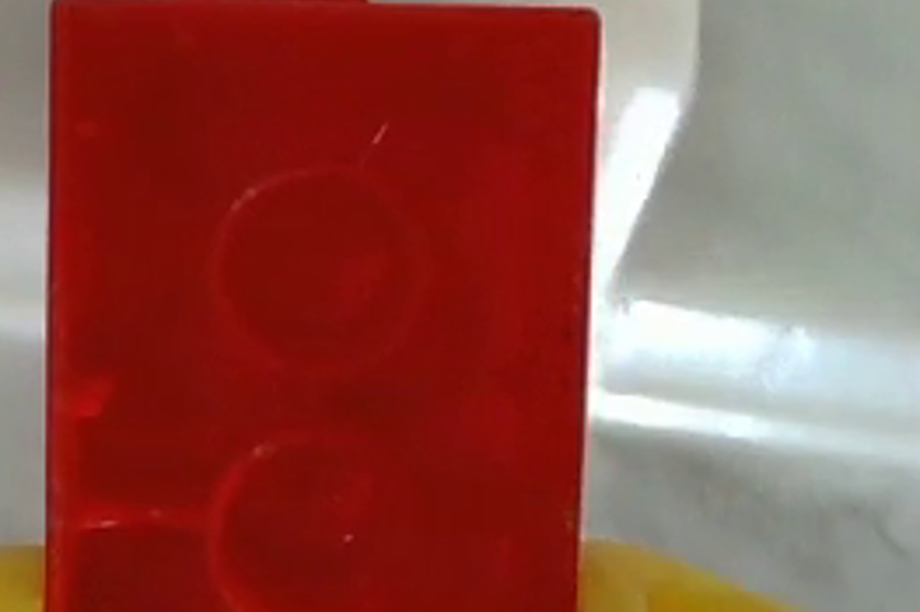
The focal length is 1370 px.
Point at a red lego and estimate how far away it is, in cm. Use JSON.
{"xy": [323, 201], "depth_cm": 7.7}
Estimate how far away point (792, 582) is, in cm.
25.4
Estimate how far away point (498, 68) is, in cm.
7.8
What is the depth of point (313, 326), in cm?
7.7
